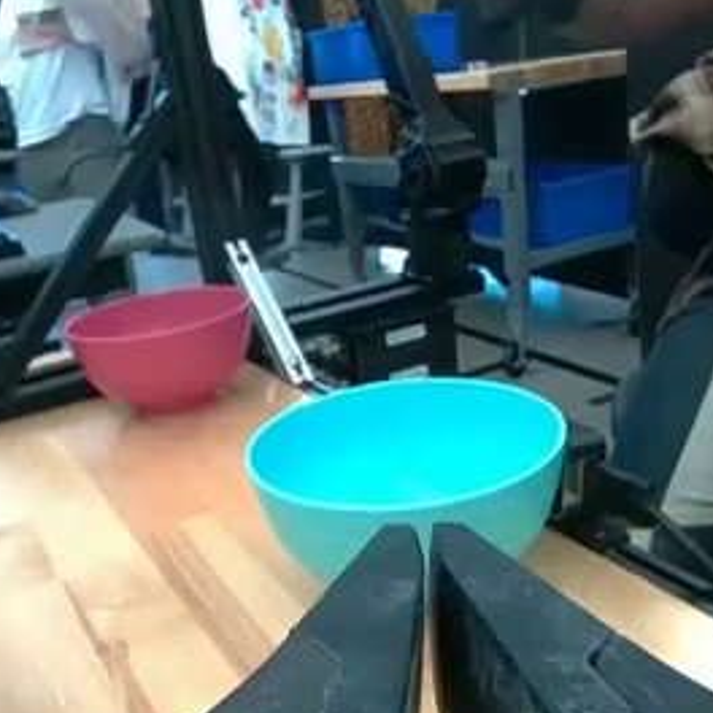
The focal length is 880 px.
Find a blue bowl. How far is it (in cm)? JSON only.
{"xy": [409, 452], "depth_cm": 47.3}
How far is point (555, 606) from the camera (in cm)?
8.1
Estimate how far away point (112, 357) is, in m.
0.642
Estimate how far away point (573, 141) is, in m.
3.138
